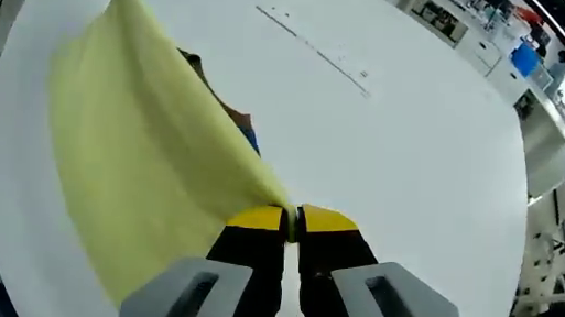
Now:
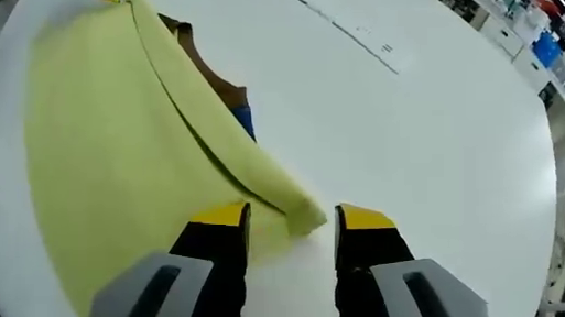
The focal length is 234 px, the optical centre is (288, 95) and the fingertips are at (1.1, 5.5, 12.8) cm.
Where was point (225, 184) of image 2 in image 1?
[238, 195]
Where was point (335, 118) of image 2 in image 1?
[321, 136]
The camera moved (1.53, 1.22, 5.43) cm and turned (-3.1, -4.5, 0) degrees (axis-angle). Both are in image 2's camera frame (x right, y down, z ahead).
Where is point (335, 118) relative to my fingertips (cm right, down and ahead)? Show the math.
Same point in image 1: (321, 136)
Lens distortion: small
Corrected for the turn = (321, 136) rotated by (3.1, 4.5, 0) degrees = (340, 124)
Shift in y = 124 - 118 = 6 px, too small to triangulate
Depth by eye ≈ 20.9 cm
Right of the camera = (x - centre x) · depth / focal length = (335 - 288) · 20.9 / 234 = 4.2 cm
Down from the camera = (y - centre y) · depth / focal length = (118 - 95) · 20.9 / 234 = 2.1 cm
From the fingertips = (right, down, depth) - fingertips = (4.2, 2.1, 20.9) - (1.1, 5.5, 12.8) = (3.1, -3.4, 8.1) cm
Would the fingertips close on that exact spot? no
